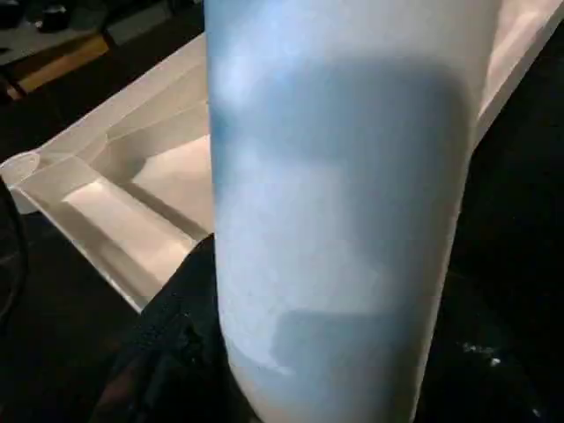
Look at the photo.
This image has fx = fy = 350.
The leg located at (335,194) lies at roughly 0.053 m from the camera.
The spot at pixel (66,180) and the spot at pixel (259,317) differ in depth, and the closer of them is the spot at pixel (259,317).
The z-distance from the camera to the spot at pixel (396,338) is 0.061 m.
